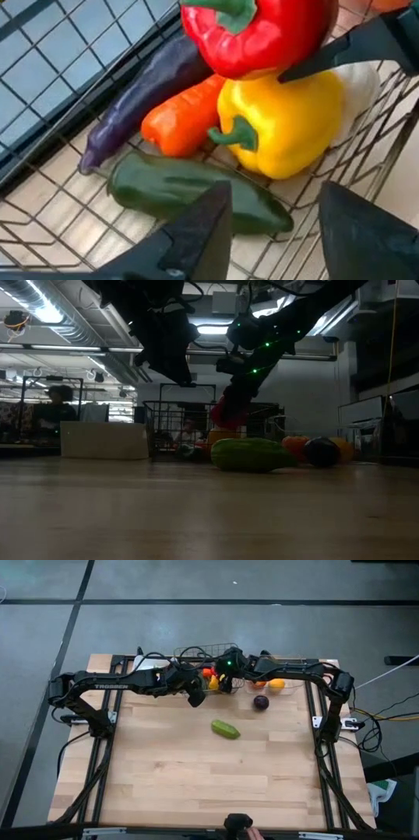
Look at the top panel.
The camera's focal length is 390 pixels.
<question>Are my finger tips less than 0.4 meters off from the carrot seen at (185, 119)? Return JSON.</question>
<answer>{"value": true}</answer>
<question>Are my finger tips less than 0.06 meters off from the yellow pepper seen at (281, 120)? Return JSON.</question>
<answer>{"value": false}</answer>
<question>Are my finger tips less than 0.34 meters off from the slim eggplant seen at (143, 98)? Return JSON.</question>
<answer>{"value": true}</answer>
